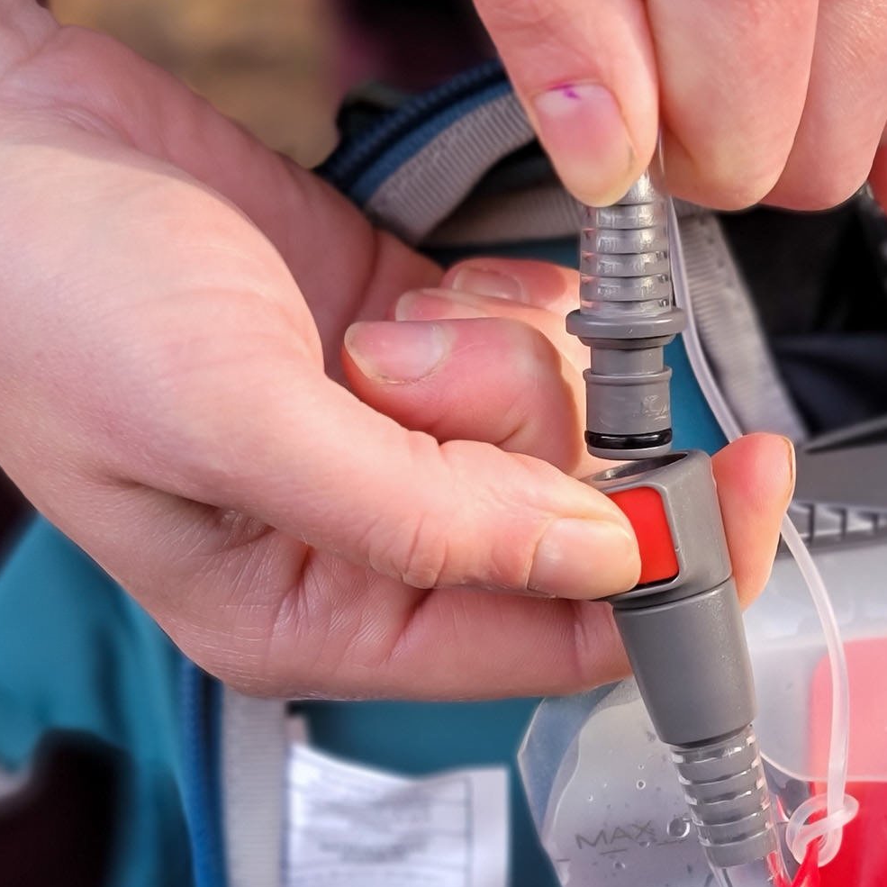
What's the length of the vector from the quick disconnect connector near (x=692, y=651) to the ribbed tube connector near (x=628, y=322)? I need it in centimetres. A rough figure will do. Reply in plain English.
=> 5 cm or so.
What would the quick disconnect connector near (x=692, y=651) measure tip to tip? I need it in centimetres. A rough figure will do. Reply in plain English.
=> It measures roughly 6 cm.
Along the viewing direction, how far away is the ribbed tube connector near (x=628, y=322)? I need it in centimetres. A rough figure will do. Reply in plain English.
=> About 27 cm.
